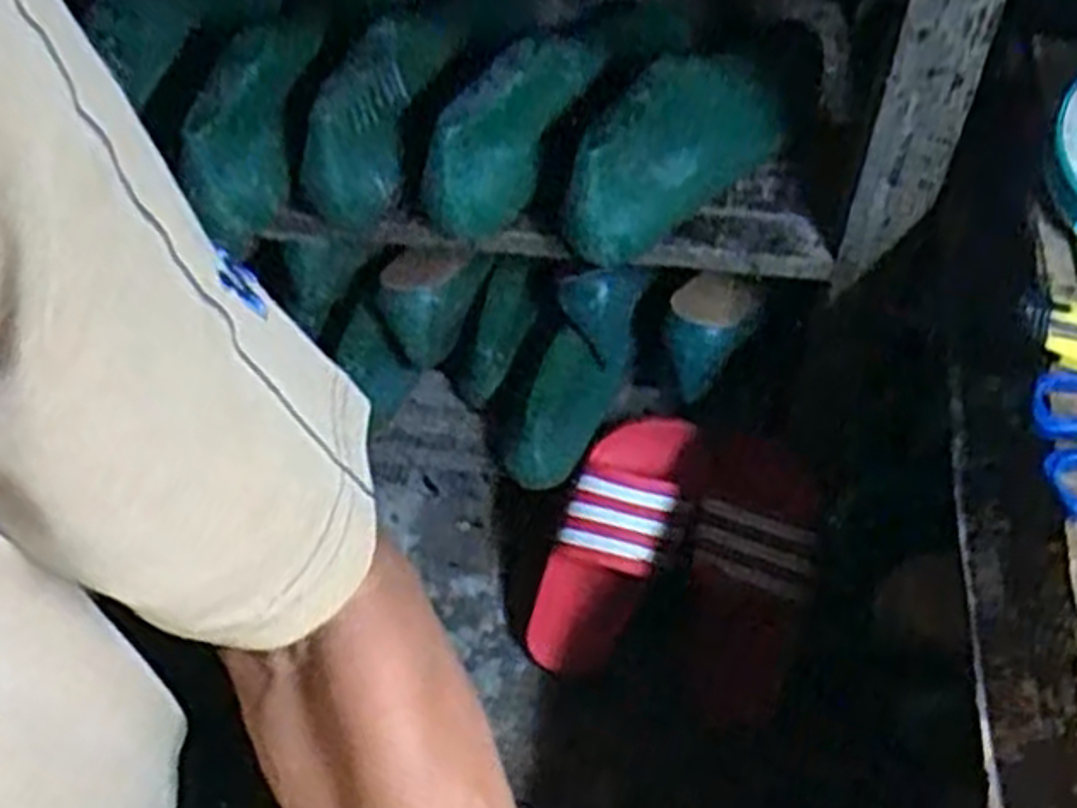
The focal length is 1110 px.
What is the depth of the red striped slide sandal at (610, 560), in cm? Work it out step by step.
Opposite edges: (665, 418), (556, 674)
Actual size ≈ 25.0 cm
Size in the image = √((665 - 556)² + (674 - 418)²) = 278 px
Depth = focal length × actual size / size in the image = 1110 × 25.0 / 278 = 99.8 cm
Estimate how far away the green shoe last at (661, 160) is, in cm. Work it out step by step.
Opposite edges: (566, 242), (772, 86)
Actual size ≈ 18.9 cm
Size in the image = √((772 - 566)² + (242 - 86)²) = 258 px
Depth = focal length × actual size / size in the image = 1110 × 18.9 / 258 = 81.3 cm
